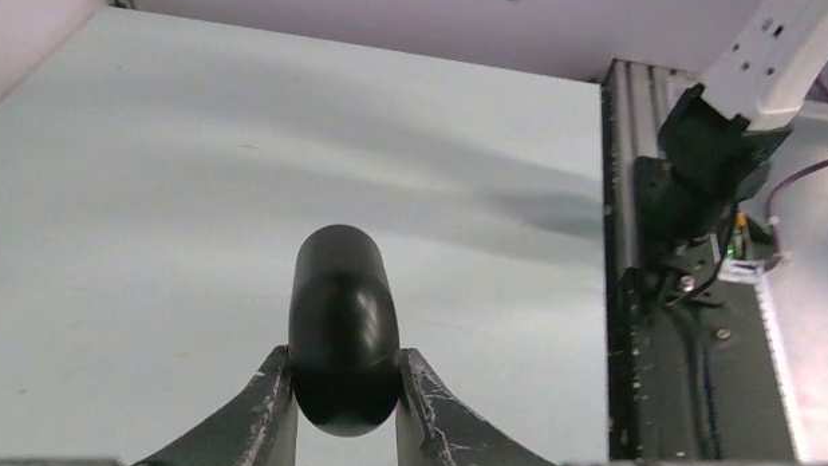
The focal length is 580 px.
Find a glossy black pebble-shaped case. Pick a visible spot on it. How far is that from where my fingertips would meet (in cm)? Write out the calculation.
Where the fingertips would meet: pixel (352, 362), depth ~ 14.9 cm
Glossy black pebble-shaped case: pixel (343, 322), depth ~ 12.2 cm
Forward = object depth - fingertip depth = 12.2 - 14.9 = -2.7 cm
Right of the fingertips ~ -0.2 cm
Down from the fingertips ~ -1.2 cm
Total distance = sqrt(forward**2 + right**2 + down**2) = sqrt((-2.7)**2 + (-0.2)**2 + (-1.2)**2) = 3.0 cm
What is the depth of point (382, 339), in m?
0.123
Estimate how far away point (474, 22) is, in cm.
79.3
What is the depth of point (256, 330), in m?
0.498
